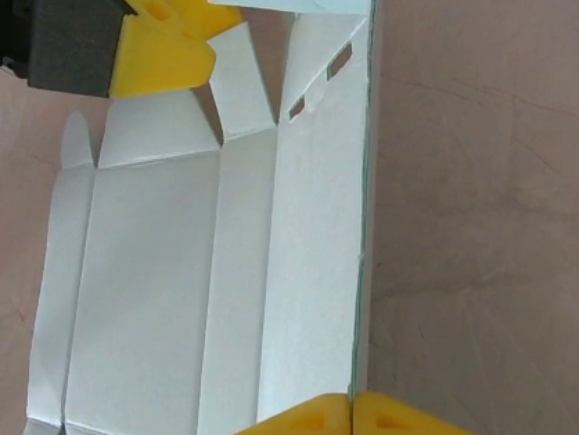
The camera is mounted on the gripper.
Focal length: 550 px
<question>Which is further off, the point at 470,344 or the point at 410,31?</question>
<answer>point at 410,31</answer>
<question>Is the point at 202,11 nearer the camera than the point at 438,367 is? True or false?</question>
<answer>false</answer>
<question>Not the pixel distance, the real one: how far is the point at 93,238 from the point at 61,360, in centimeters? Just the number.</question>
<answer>7.0</answer>
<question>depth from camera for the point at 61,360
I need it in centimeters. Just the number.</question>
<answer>31.8</answer>
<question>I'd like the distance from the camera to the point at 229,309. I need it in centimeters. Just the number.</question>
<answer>25.0</answer>
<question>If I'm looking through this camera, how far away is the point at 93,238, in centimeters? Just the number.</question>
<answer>32.6</answer>
